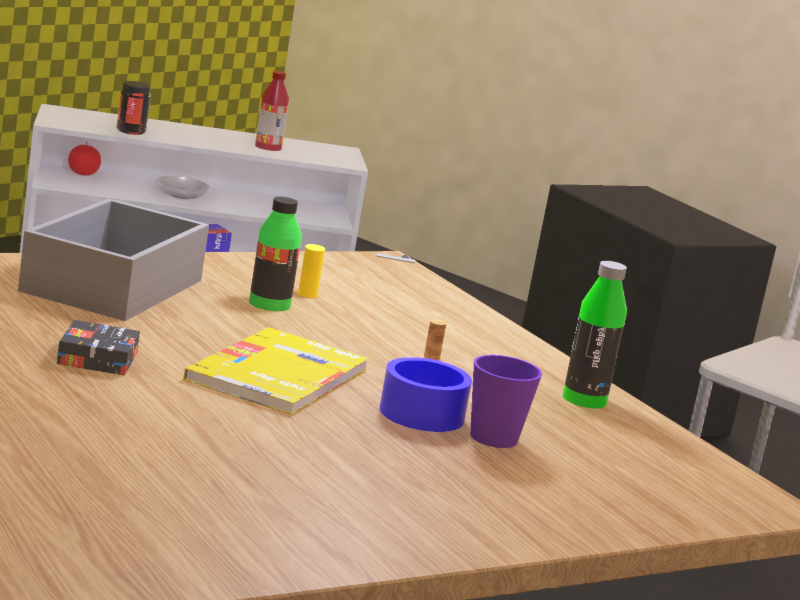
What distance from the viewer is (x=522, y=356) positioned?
211.7cm

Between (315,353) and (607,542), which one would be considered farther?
(315,353)

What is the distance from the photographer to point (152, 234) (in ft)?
7.168

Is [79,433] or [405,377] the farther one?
[405,377]

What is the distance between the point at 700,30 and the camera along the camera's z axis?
5.135 metres

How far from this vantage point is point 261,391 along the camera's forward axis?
1819 millimetres

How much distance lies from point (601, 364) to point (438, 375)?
0.654 ft

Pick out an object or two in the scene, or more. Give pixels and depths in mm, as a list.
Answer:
- bottle [276, 258]: 2100 mm

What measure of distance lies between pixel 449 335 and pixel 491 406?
35.5 centimetres

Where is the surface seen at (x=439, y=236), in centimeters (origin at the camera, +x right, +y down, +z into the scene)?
(13.3, -21.4, 583.3)

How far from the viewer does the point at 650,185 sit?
5310mm

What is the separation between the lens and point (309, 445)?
1.738 meters

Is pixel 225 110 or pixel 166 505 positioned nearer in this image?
pixel 166 505

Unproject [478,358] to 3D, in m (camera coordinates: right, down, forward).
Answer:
(0.083, 0.062, 1.829)

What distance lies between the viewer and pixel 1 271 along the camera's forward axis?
2090 millimetres

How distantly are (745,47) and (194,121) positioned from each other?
1895 mm

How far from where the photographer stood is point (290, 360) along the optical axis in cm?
192.4

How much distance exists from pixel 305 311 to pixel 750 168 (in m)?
3.196
